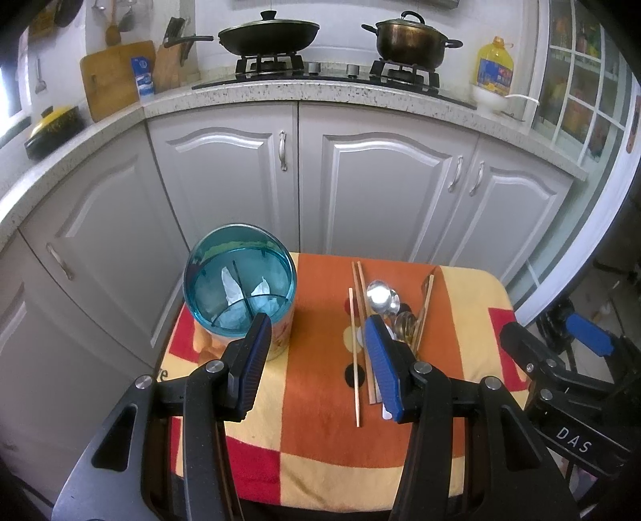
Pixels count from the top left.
The surface at <189, 348> lies at a distance from the surface at <435, 112> of about 645 millimeters.
Of the surface at <308, 451> and the surface at <455, 172>, the one sitting further away is the surface at <455, 172>.
Seen from the camera, the surface at <522, 203> lies at a depth of 560 millimeters.
